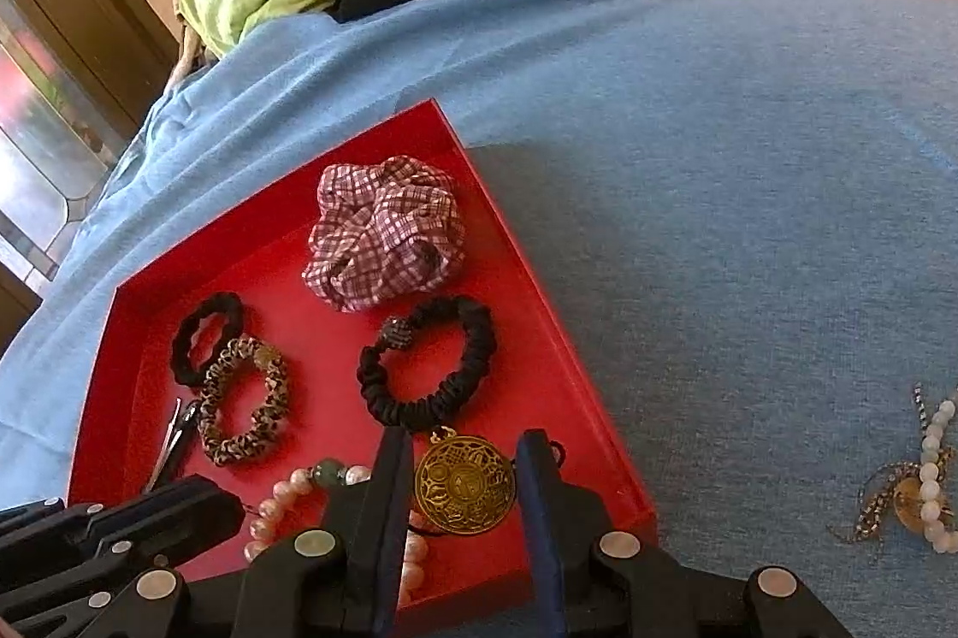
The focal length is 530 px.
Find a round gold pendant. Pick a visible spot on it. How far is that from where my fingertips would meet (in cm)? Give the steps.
Where the fingertips would meet: at (463, 451), depth ≈ 12.9 cm
Round gold pendant: at (466, 479), depth ≈ 11.7 cm
Forward = object depth − fingertip depth = 11.7 − 12.9 = -1.2 cm
Right of the fingertips ≈ 0.1 cm
Down from the fingertips ≈ 0.3 cm
Straight-line distance = √(forward² + right² + down²) = √((-1.2)² + 0.1² + 0.3²) = 1.2 cm
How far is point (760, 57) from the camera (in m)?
0.239
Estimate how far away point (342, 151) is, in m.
0.275
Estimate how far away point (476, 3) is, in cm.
38.9
